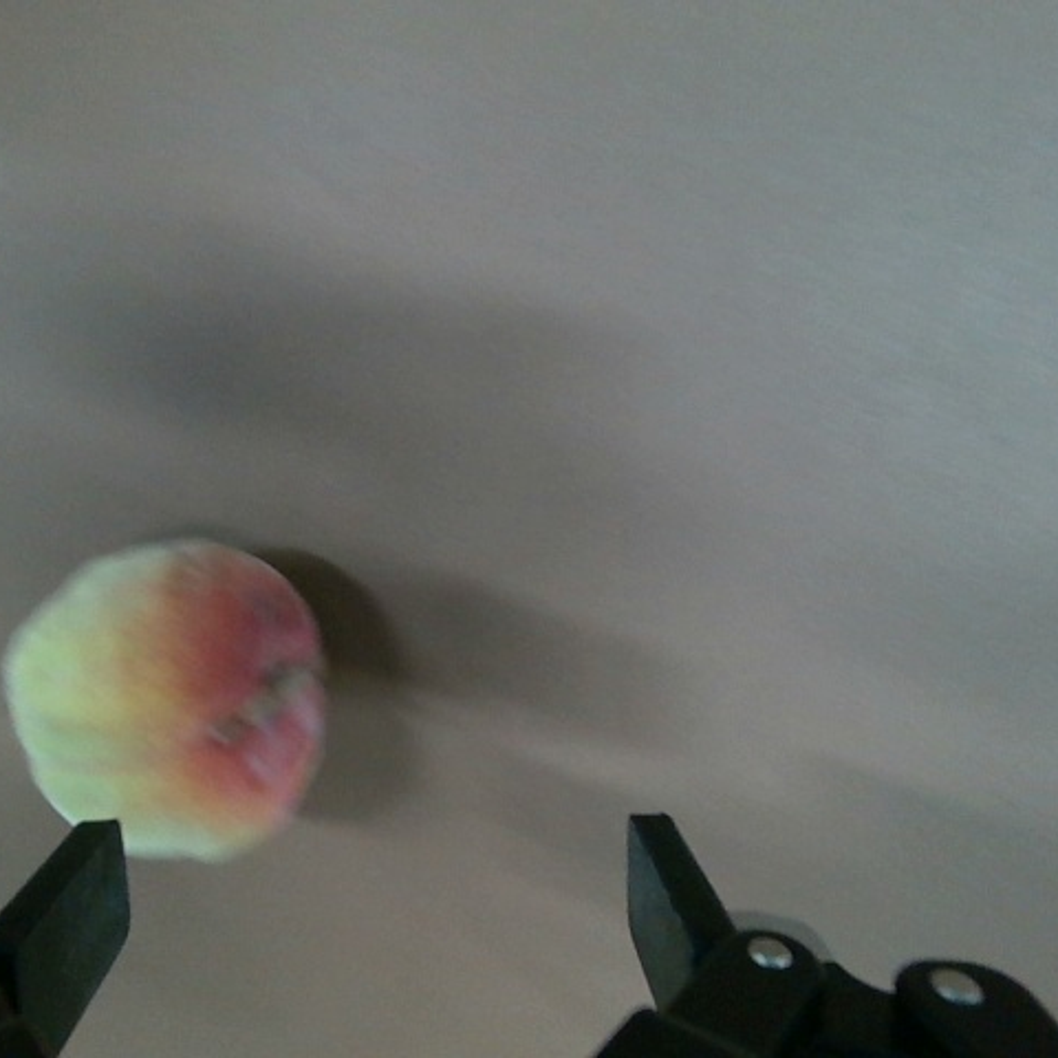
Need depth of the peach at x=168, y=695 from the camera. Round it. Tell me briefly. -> Relative to the camera, the peach at x=168, y=695 sits at a depth of 19 centimeters.
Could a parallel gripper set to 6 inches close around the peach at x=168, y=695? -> Yes
